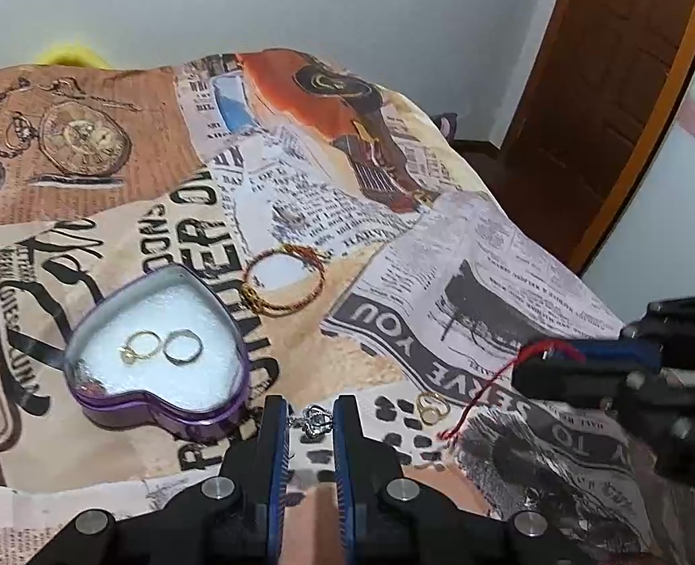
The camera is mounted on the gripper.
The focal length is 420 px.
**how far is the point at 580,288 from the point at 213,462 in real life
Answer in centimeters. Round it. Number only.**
36

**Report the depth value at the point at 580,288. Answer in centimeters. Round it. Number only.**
37

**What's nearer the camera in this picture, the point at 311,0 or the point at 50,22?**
point at 50,22

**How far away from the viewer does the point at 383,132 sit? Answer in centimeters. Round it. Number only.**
63

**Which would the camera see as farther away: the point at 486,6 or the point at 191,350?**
point at 486,6

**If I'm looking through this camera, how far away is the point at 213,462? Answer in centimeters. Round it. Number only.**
19

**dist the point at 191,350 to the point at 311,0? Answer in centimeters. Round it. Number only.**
144

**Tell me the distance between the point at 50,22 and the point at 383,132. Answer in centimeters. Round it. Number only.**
109

